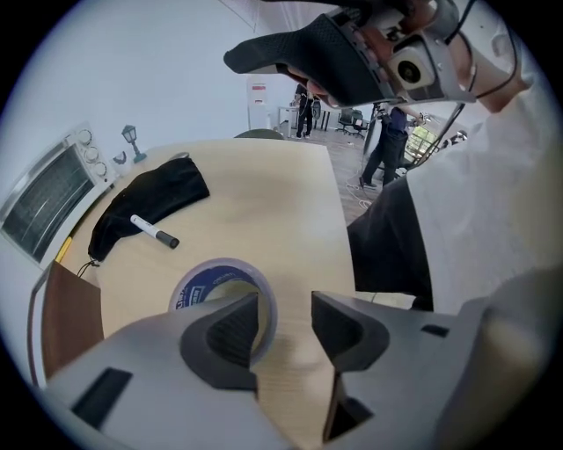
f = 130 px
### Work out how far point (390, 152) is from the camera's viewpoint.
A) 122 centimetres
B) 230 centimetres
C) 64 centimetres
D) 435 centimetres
A

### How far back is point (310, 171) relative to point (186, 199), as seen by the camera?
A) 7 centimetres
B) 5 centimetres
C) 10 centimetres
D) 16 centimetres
C

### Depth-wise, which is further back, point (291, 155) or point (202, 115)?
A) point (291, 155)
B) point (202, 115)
B

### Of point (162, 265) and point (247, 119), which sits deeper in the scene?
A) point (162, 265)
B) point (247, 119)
B

